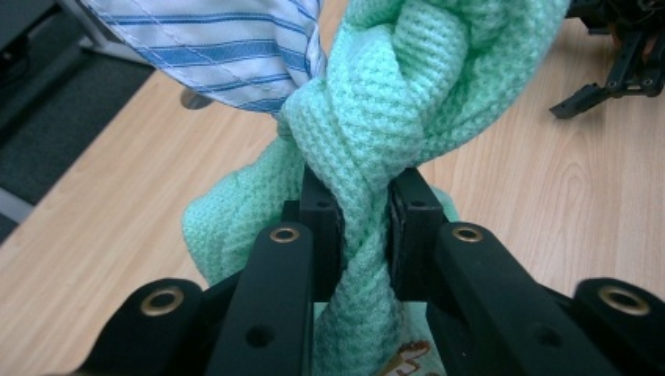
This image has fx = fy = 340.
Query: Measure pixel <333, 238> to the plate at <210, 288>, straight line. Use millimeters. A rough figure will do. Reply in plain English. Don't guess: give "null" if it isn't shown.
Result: null
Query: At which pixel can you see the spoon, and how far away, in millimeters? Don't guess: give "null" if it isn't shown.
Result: null
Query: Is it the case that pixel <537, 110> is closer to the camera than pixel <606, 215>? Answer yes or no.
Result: no
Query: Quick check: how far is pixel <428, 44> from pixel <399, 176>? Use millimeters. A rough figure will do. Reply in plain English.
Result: They're about 34 millimetres apart.
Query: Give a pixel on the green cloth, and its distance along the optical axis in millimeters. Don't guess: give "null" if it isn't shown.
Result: <369, 118>, 83 millimetres
